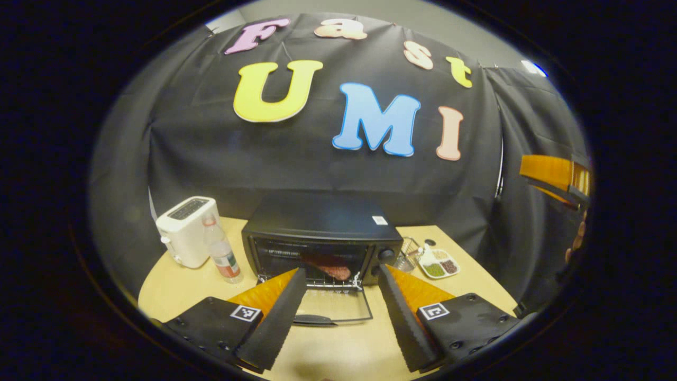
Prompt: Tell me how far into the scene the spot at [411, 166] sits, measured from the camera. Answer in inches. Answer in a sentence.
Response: The spot at [411, 166] sits about 26.9in away.

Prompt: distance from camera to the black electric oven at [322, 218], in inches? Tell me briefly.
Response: 16.1in, roughly.

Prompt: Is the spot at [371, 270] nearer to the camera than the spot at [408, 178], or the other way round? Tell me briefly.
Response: The spot at [371, 270], I think.

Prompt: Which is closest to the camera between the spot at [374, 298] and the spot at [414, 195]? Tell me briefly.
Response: Going with the spot at [374, 298].

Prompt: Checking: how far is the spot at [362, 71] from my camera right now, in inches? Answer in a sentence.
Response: It's about 20.0in away.

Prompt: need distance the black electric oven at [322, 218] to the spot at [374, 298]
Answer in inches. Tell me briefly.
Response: Roughly 10.8in.

